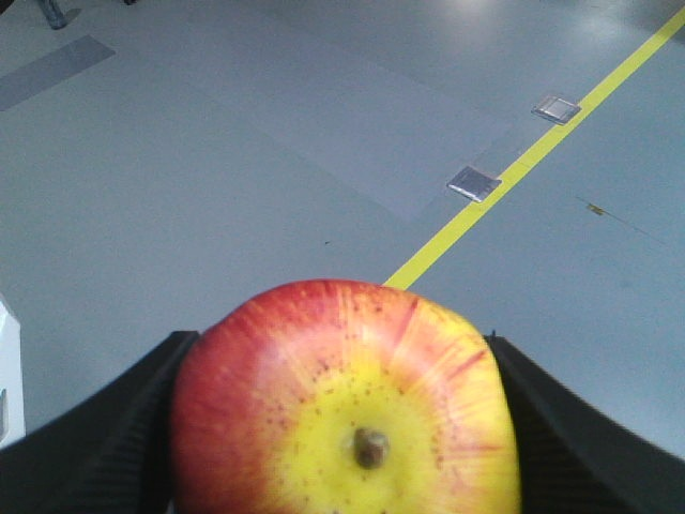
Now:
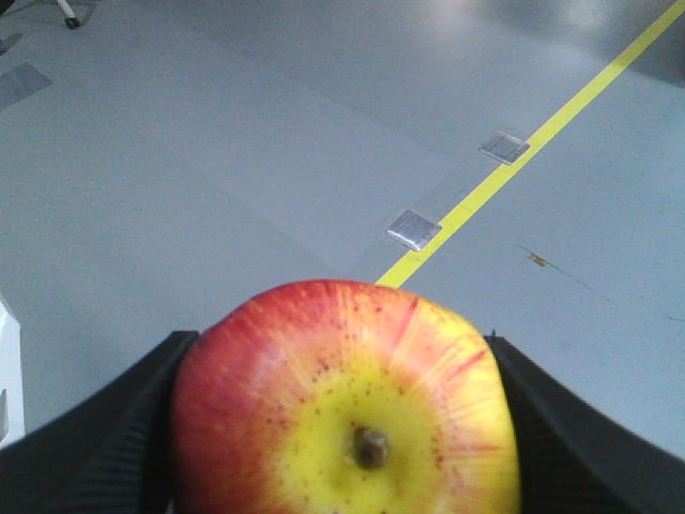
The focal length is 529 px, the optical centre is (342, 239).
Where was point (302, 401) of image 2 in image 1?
moved
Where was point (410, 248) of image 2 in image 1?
[472, 200]
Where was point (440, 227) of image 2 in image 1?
[499, 181]
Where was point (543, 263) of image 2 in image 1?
[600, 213]
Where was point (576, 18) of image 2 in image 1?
out of view
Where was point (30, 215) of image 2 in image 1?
[107, 171]
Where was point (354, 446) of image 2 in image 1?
moved
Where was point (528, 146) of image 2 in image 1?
[579, 108]
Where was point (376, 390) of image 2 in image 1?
moved
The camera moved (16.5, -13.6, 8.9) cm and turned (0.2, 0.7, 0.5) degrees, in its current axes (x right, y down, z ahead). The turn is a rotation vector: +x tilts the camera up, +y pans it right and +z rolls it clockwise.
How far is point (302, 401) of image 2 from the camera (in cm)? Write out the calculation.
Match in image 1: it moved, so can't triangulate
Depth ≈ 9.4 cm
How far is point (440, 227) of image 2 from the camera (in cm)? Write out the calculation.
Match in image 1: (499, 181)
Lens distortion: small
Corrected for the turn = (499, 181) rotated by (-0.2, -0.7, -0.5) degrees = (491, 182)
Shift in x = 491 - 440 = 51 px
Pixels from centre = 491 - 342 = 149 px
Depth = (focal length · move right - pixels from centre · move ahead) / shift = (529 · 16.5 - 149 · 8.9) / 51 = (8728.5 - 1326.1) / 51 = 7402.4 / 51 = 145.1 cm
